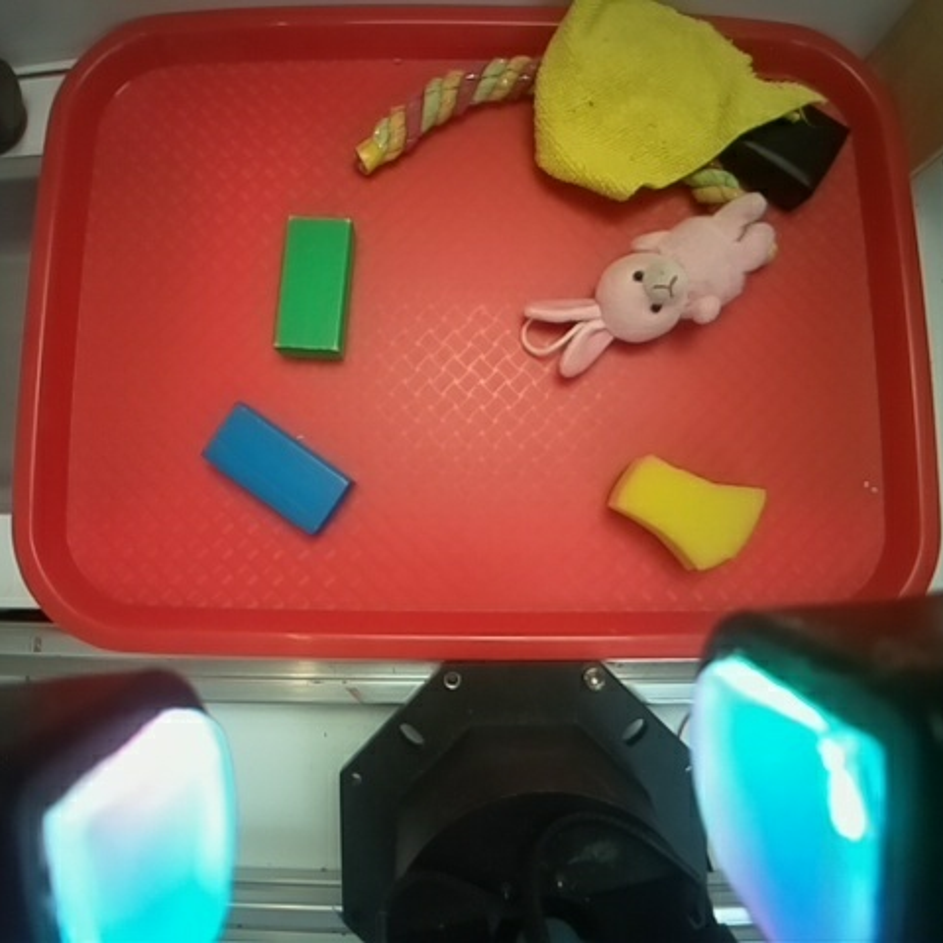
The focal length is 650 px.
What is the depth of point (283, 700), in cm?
28.0
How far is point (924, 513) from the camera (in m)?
0.276
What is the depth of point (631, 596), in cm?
28.5
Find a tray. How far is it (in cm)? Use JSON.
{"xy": [462, 610], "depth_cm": 28.3}
